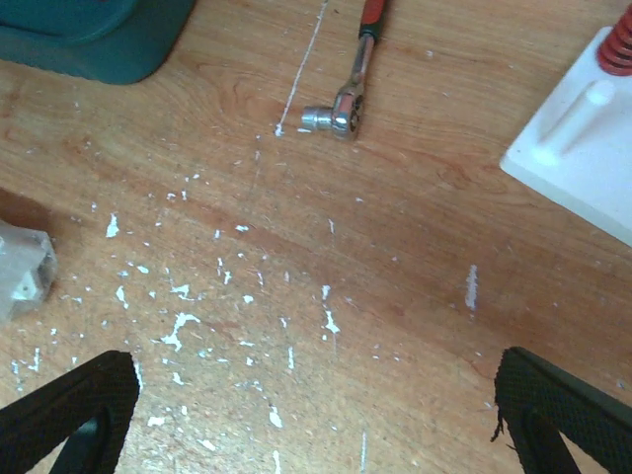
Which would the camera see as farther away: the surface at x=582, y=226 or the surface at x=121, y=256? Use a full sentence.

Between the surface at x=121, y=256 and the surface at x=582, y=226, the one that lies farther from the camera is the surface at x=121, y=256.

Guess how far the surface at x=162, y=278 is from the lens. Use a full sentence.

The distance between the camera and the surface at x=162, y=278 comes out to 26.6 cm.

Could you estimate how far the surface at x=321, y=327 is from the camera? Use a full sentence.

The camera sees the surface at x=321, y=327 at a depth of 24.1 cm.

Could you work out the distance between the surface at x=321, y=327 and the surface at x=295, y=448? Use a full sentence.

A string stretched from the surface at x=321, y=327 to the surface at x=295, y=448 would measure 7.2 cm.

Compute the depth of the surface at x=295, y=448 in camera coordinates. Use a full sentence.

The depth of the surface at x=295, y=448 is 22.4 cm.

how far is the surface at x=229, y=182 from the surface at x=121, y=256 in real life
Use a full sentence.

distance from the surface at x=121, y=256 to the surface at x=229, y=182 is roughly 9.4 cm

